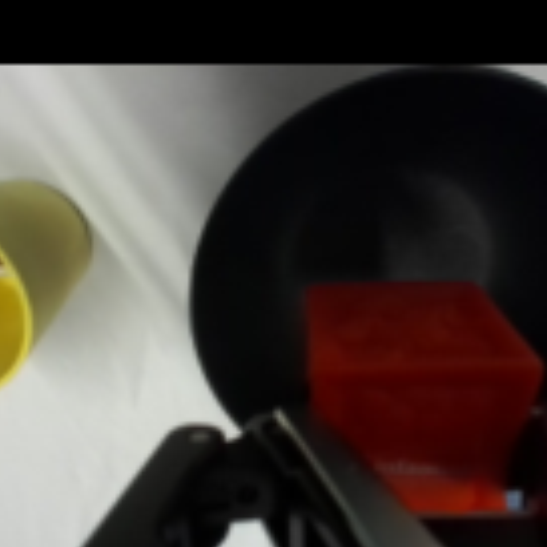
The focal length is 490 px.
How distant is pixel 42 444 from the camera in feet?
0.958

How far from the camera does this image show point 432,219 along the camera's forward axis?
23.4cm

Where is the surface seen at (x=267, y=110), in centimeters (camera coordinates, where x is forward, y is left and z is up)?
(22.7, 0.2, 7.3)

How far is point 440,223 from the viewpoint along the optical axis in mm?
235

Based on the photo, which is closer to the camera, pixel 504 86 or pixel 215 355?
pixel 504 86

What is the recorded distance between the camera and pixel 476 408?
10.8 cm

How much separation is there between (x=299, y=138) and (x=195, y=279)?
0.065m

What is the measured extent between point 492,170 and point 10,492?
33.4 cm

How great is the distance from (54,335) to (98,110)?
0.395 feet

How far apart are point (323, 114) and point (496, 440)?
0.119 m

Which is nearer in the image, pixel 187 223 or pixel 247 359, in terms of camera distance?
pixel 247 359

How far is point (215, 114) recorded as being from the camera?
230 millimetres

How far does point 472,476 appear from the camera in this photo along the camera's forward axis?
4.48 inches

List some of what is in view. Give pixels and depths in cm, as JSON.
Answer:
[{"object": "white table", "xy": [90, 472], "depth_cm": 29.6}, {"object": "red cube", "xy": [420, 372], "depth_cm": 10.6}, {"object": "black bowl", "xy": [251, 251], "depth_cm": 22.1}]

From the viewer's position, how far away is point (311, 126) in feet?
0.588

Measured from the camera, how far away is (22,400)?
0.928ft

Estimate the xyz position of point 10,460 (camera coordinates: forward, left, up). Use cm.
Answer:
(29.7, 16.1, -11.5)

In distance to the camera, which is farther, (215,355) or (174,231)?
(174,231)
